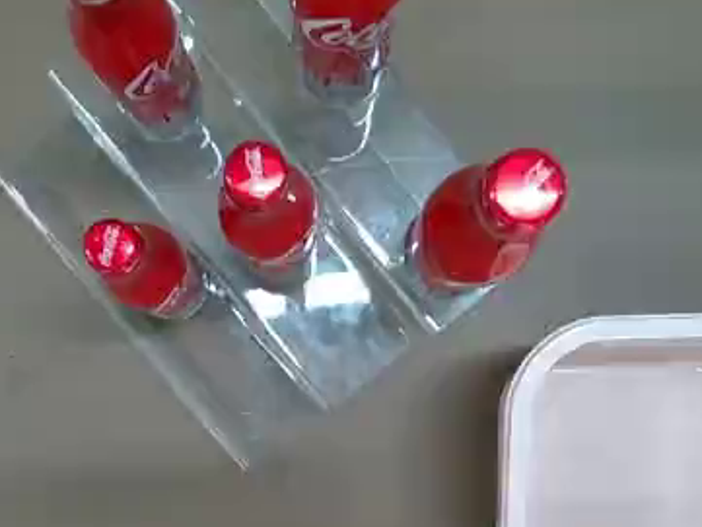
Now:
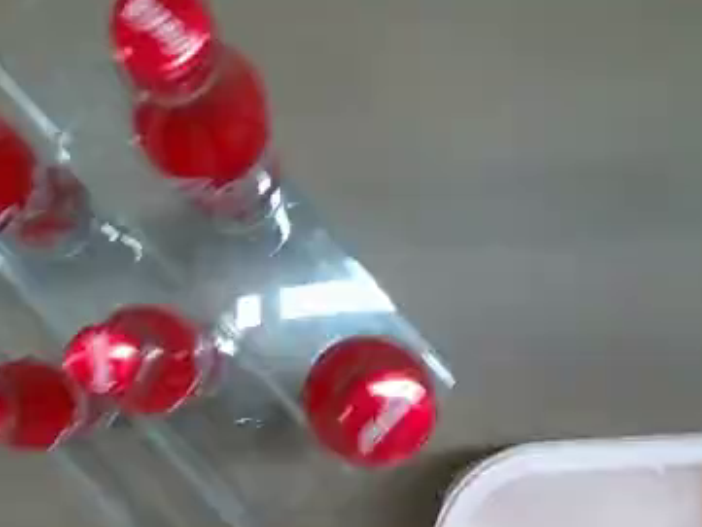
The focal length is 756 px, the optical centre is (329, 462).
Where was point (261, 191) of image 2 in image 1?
[372, 64]
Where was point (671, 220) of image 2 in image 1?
out of view
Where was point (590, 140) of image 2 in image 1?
[650, 59]
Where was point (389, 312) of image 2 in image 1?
hidden
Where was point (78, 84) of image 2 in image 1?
out of view
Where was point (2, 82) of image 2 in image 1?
out of view
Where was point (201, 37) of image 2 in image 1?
out of view
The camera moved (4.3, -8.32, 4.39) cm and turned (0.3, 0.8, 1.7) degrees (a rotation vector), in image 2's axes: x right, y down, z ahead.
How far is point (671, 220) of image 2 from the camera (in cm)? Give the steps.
In image 1: out of view, so can't triangulate
Estimated depth ≈ 53.1 cm
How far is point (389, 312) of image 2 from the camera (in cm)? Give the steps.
In image 1: hidden, so can't triangulate
Estimated depth ≈ 53.9 cm
